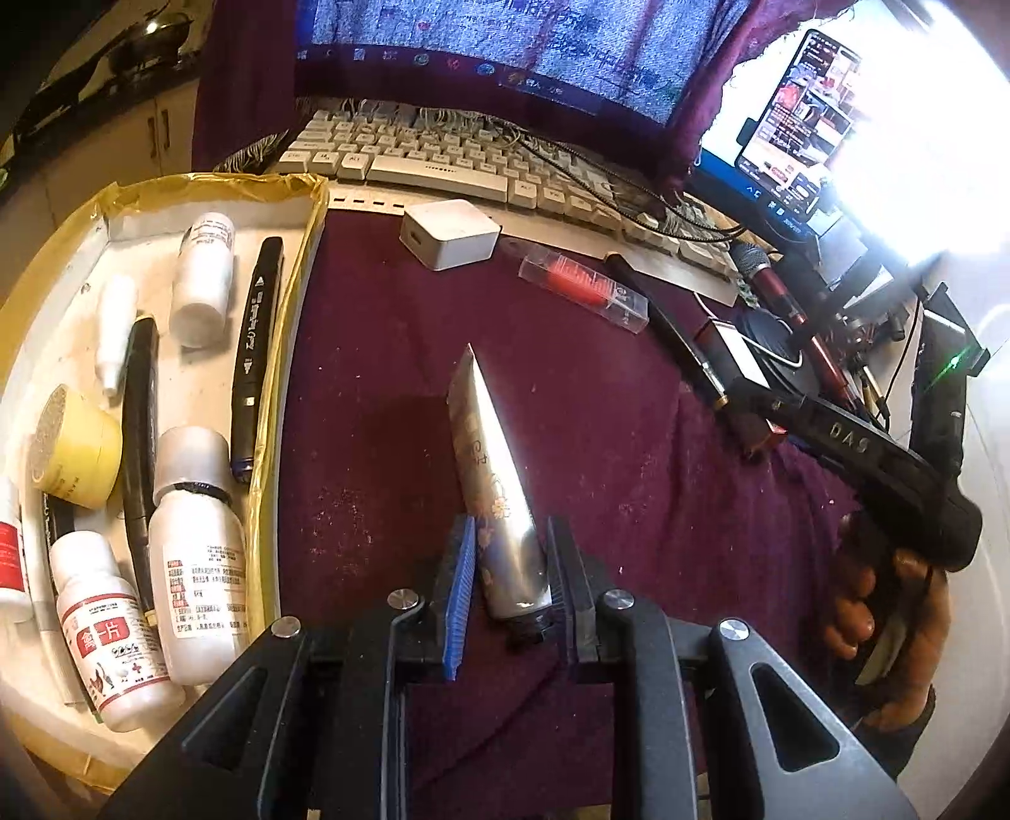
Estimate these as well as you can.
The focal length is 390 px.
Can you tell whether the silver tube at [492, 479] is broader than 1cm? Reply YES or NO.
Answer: YES
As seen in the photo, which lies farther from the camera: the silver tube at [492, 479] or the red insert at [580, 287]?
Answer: The red insert
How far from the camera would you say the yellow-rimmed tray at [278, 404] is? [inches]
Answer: About 4.6in
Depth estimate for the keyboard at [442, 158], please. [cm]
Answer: About 24.1cm
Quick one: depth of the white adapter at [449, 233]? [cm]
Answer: About 19.8cm
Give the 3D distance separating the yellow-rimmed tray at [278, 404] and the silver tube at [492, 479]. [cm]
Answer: About 7.8cm
